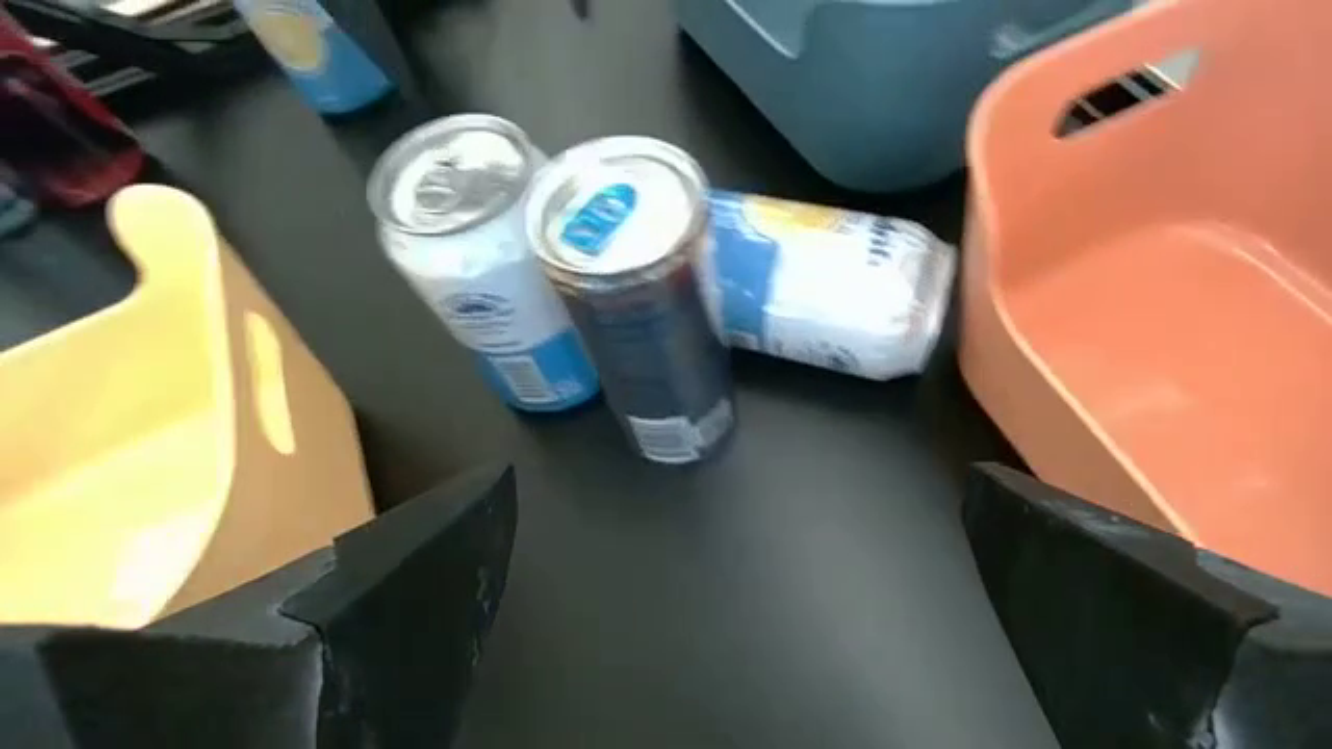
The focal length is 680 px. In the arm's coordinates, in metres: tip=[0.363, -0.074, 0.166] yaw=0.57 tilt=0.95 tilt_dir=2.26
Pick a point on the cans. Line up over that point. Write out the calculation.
Cans: at (625, 273)
Where the gripper would land: (775, 674)
Error right in the picture ≈ -0.030 m
Error up in the picture ≈ 0.080 m
Picture right, in the arm's axes = (cos(yaw), sin(yaw)) = (cos(0.57), sin(0.57)) = (0.842, 0.540)
Picture up, in the arm's axes = (-sin(yaw), cos(yaw)) = (-0.540, 0.842)
Move = error right × picture right + error up × picture up = -0.030 × (0.842, 0.540) + 0.080 × (-0.540, 0.842) = (-0.068, 0.051) m
Goal = tip + move = (0.363, -0.074) + (-0.068, 0.051) = (0.295, -0.023) m
Length of the move = √((-0.068)² + 0.051²) = 0.085 m
Lined up before the move (within 0.02 m)? 0.085 ≥ 0.02, so no
